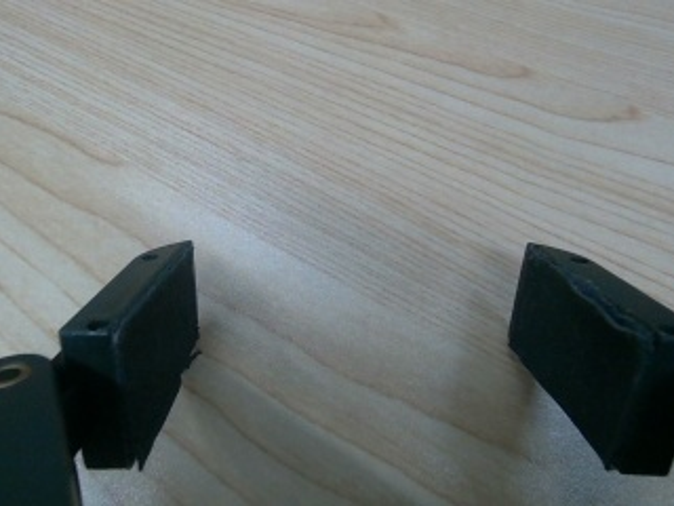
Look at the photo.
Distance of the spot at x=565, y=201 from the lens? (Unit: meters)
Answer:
The distance between the lens and the spot at x=565, y=201 is 0.126 m.
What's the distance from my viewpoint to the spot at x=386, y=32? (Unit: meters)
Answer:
The spot at x=386, y=32 sits 0.156 m from the camera.
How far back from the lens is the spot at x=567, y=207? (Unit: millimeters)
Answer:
Along the camera's viewing axis, the spot at x=567, y=207 is 125 mm out.
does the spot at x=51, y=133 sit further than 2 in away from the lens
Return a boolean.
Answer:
true
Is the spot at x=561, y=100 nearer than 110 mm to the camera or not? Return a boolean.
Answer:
false
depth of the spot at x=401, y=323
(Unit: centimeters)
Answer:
The spot at x=401, y=323 is at a depth of 10.8 cm.
